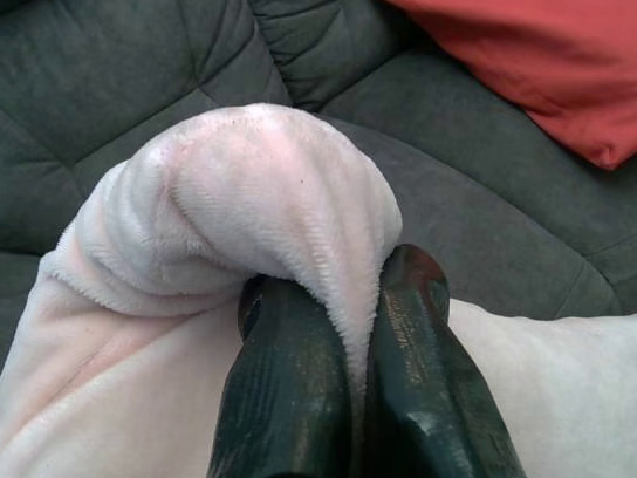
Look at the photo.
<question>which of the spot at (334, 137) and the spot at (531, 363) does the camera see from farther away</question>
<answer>The spot at (531, 363).</answer>
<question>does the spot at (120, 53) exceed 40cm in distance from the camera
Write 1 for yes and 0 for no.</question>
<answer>1</answer>
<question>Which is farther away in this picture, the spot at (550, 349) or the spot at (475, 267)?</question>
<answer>The spot at (475, 267).</answer>
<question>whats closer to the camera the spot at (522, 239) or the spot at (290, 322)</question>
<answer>The spot at (290, 322).</answer>
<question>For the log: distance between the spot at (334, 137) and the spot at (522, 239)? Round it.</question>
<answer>49cm.</answer>
